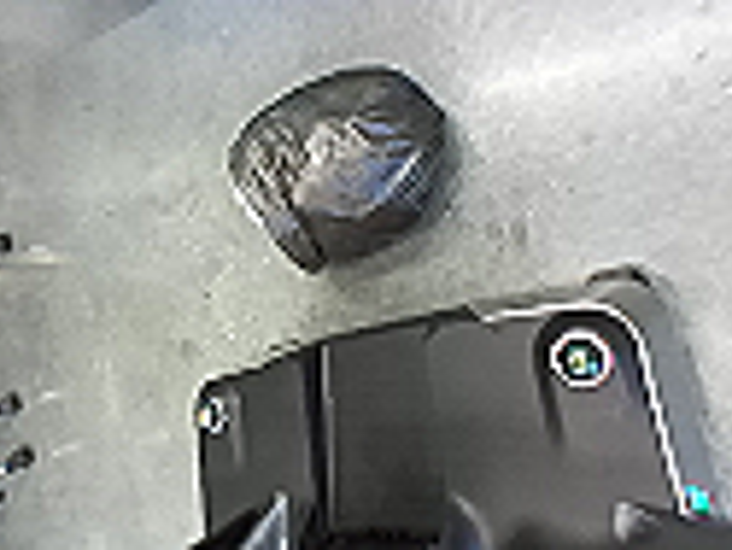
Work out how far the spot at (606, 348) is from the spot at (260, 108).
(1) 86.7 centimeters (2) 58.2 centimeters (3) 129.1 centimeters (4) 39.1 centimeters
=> 1
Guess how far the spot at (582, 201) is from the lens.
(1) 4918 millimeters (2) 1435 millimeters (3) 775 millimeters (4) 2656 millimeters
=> 3
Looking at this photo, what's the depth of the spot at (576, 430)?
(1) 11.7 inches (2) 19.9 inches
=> 2
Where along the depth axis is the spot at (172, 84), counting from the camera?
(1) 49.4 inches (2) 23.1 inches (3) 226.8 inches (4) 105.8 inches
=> 1
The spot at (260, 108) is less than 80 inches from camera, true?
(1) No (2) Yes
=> 2
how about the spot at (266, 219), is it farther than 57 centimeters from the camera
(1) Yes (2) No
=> 1
